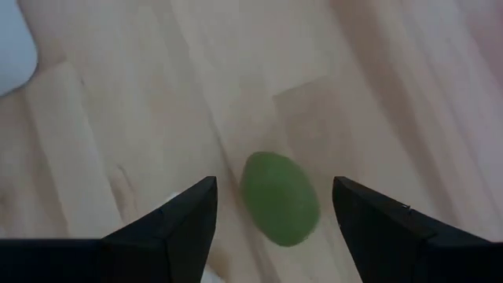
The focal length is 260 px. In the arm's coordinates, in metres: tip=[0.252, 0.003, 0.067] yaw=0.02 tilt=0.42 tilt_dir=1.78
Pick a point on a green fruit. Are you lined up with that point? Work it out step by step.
Green fruit: pixel (279, 197)
Spot straight below the gripper: (278, 177)
Error right in the picture: about 0.001 m
Error up in the picture: about -0.011 m
Picture right, in the arm's axes = (cos(yaw), sin(yaw)) = (cos(0.02), sin(0.02)) = (1.000, 0.020)
Picture up, in the arm's axes = (-sin(yaw), cos(yaw)) = (-0.020, 1.000)
Move = error right * picture right + error up * picture up = 0.001 * (1.000, 0.020) + (-0.011) * (-0.020, 1.000) = (0.001, -0.011) m
Target = tip + move = (0.252, 0.003) + (0.001, -0.011) = (0.253, -0.008) m
Distance to move = sqrt(0.001^2 + (-0.011)^2) = 0.011 m
Lined up (within 0.02 m)? 0.011 < 0.02, so yes
